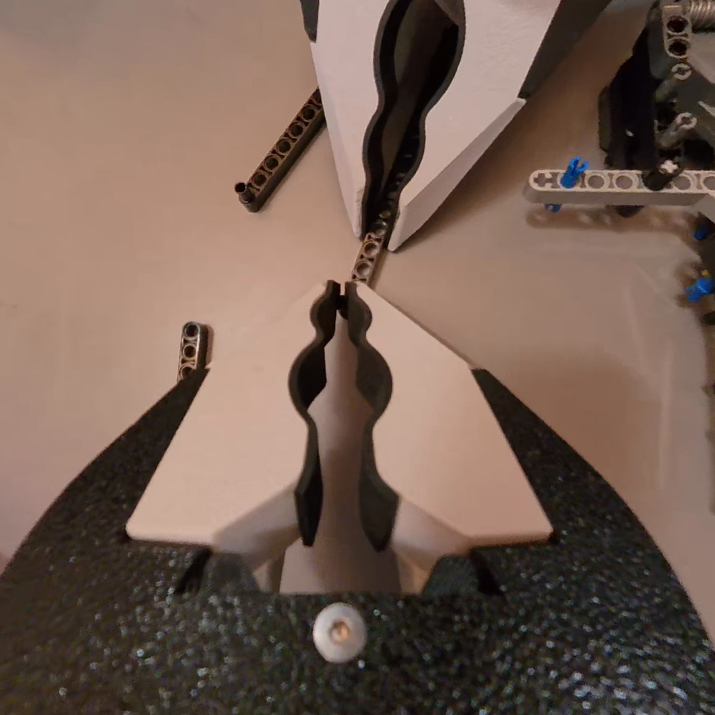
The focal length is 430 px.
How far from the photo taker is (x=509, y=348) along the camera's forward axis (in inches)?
6.40

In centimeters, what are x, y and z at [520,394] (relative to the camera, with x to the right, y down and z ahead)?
(5.9, 1.3, 16.2)

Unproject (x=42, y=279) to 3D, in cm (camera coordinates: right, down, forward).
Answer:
(-13.3, -3.4, 17.7)

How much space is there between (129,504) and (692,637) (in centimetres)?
7.8

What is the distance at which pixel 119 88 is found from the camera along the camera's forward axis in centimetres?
17.7

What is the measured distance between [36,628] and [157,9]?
0.227 m

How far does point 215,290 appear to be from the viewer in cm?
17.1

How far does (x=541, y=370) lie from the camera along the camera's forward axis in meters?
0.161

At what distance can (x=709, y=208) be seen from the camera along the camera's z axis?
132mm

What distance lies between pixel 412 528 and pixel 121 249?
16.6cm

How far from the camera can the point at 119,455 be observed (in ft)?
0.249

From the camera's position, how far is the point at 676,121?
11.7cm

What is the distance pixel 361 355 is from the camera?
0.105 meters

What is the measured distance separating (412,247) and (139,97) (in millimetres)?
134

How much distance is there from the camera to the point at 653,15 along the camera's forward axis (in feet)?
0.418

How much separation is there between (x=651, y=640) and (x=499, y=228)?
138 mm

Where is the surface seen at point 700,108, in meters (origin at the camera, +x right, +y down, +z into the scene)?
(0.107, -0.079, 0.135)
